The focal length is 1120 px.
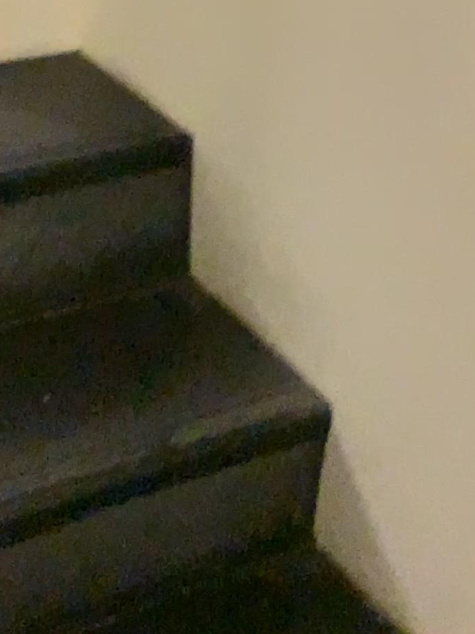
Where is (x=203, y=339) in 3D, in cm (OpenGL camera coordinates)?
(-3, -2, -115)

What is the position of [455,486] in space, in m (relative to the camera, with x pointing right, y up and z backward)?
(0.17, -0.13, -0.92)

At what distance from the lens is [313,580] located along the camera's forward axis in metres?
1.11

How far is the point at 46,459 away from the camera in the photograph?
3.25 ft

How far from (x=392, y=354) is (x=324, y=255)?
11 centimetres

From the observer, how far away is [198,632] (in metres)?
1.07

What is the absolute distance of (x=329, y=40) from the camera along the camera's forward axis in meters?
0.91

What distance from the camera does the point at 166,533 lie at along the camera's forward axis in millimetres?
1052

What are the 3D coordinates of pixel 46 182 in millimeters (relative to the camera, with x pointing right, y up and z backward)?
(-191, 135, -1113)

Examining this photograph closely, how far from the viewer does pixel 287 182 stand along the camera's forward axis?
1.04m

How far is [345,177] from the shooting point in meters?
0.94

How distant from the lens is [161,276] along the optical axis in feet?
4.03

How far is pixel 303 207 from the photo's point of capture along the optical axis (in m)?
1.02
